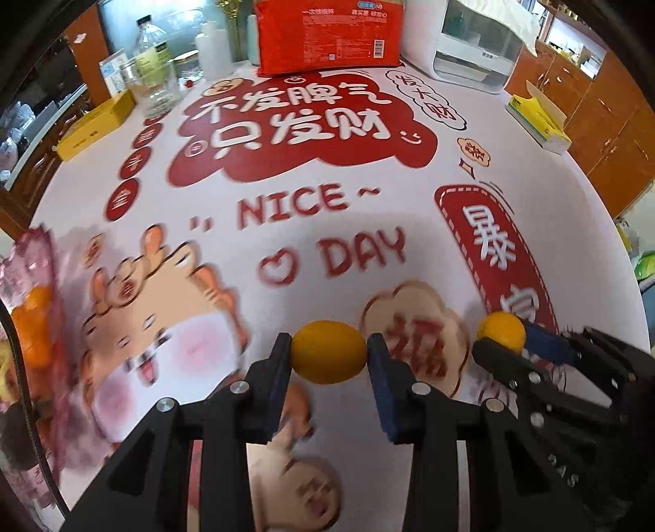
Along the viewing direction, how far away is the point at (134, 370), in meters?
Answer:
approximately 0.142 meters
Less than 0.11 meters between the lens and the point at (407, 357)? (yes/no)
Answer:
no
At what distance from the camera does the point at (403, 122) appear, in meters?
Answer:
approximately 0.269 meters
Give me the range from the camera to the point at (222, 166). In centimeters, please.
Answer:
approximately 22.3 centimeters
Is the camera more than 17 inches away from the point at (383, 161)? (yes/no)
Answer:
no
